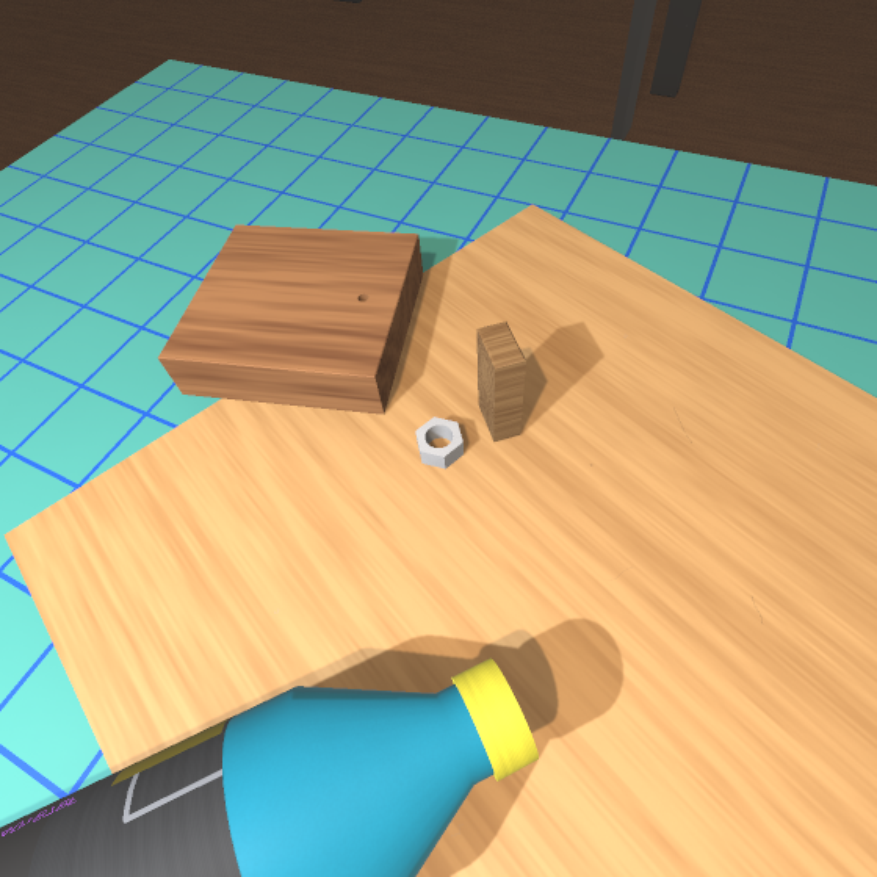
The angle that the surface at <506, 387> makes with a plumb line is 0 deg.
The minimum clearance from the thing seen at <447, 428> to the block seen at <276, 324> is 2.4 cm.
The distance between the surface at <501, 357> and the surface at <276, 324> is 11.8 cm.
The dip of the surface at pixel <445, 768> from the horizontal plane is 39 deg.
